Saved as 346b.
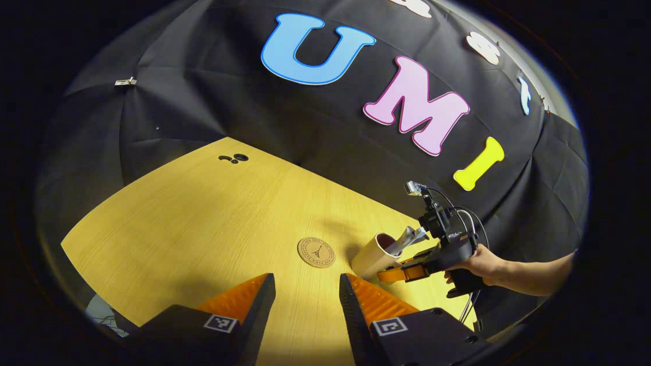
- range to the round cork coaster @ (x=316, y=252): 365 millimetres.
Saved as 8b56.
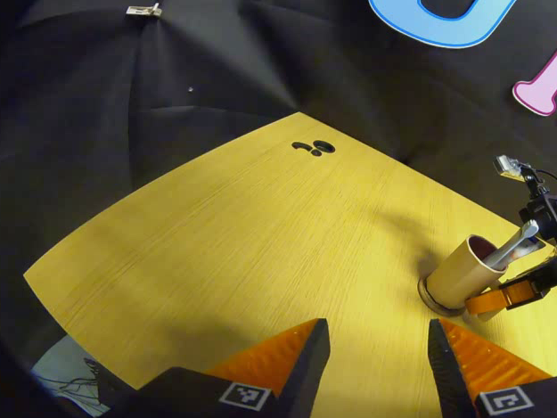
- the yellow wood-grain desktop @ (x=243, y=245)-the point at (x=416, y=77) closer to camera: The yellow wood-grain desktop @ (x=243, y=245).
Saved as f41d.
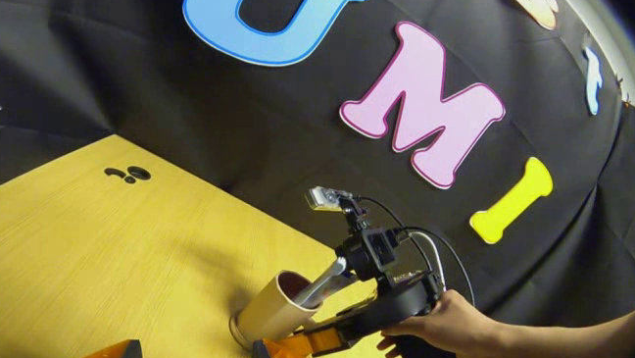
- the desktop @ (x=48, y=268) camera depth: 242 millimetres.
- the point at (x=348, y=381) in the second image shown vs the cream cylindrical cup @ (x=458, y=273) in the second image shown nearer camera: The point at (x=348, y=381) in the second image shown.
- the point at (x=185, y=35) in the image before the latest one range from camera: 555 millimetres.
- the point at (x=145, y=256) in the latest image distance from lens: 380 millimetres.
